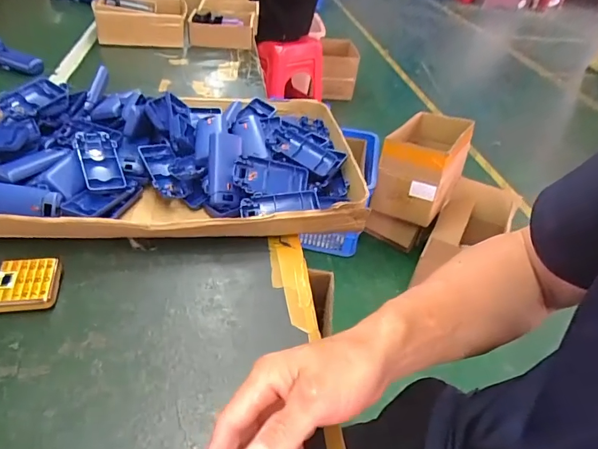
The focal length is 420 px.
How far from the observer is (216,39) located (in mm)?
1086

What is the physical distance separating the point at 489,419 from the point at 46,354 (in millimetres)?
393

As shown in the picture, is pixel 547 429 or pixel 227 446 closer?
pixel 227 446

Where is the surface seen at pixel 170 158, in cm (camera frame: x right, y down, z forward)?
(-17.6, -8.9, 55.9)

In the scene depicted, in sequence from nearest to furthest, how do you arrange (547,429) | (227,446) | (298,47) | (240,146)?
1. (227,446)
2. (547,429)
3. (240,146)
4. (298,47)

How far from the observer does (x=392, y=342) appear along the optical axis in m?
0.308

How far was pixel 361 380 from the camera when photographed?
0.278m

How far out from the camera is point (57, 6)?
142.4cm

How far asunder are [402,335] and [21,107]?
22.62 inches

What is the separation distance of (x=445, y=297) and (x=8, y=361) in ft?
1.245

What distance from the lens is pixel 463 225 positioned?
5.075 feet

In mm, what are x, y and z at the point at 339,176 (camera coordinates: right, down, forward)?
(55, -66, 605)

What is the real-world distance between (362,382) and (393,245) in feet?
4.490

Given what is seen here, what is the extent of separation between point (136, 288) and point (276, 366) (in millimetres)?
204

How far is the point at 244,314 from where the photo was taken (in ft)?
1.356

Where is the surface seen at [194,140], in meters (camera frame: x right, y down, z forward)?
(-0.146, -0.116, 0.576)

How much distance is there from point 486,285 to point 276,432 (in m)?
0.232

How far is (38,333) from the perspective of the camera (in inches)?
14.53

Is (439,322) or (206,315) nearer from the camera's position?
(439,322)

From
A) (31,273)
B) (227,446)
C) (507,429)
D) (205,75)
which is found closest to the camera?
(227,446)

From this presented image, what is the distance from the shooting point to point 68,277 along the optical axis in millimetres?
418

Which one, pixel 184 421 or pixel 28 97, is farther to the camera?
pixel 28 97

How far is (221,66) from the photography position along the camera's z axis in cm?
97.0
